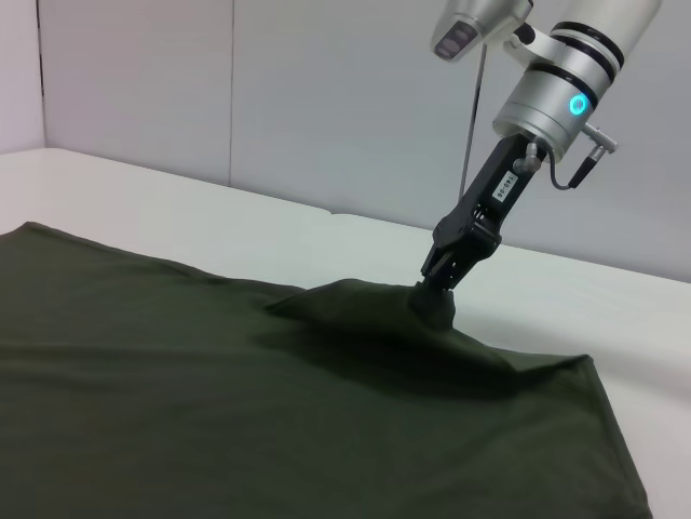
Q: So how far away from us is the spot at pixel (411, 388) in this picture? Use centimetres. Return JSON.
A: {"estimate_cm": 50.3}
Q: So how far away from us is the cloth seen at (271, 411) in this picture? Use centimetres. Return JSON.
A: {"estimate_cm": 45.9}
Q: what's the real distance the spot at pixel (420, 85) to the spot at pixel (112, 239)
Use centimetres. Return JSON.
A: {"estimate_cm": 43.0}
